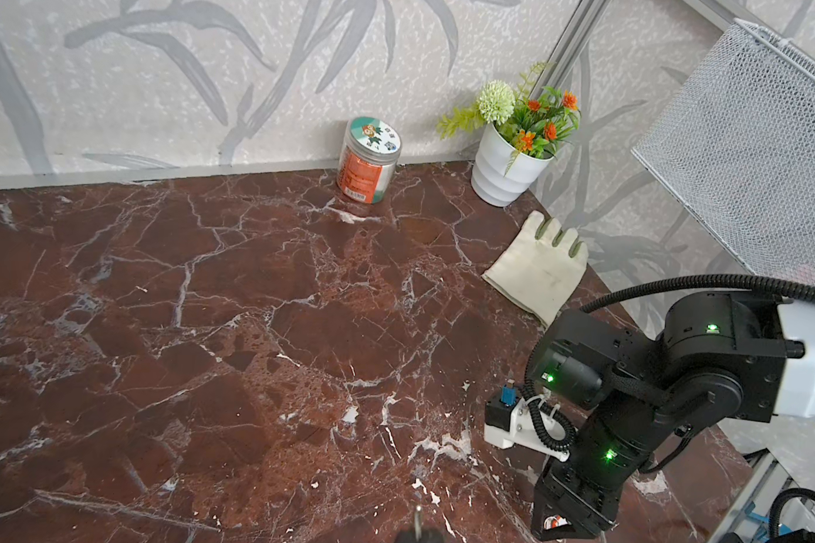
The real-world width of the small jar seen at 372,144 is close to 81 mm.
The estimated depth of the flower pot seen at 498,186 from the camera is 714 mm.
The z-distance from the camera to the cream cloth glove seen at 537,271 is 681 mm.
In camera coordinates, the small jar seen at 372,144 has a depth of 563 mm.
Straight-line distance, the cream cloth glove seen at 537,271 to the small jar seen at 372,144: 331 mm.
